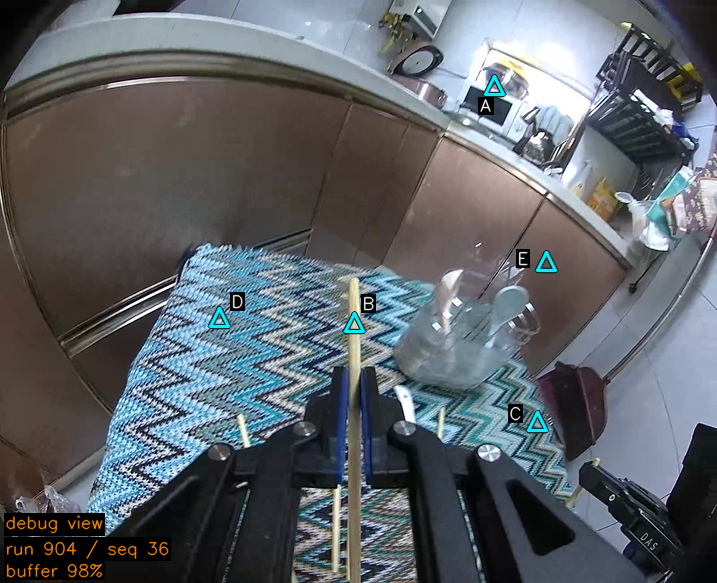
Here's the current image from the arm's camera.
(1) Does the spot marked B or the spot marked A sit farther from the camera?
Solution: the spot marked A
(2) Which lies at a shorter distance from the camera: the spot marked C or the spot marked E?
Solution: the spot marked C
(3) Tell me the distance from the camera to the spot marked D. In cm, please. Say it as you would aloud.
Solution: thirty-one centimetres
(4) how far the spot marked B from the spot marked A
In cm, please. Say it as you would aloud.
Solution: one hundred sixty-five centimetres
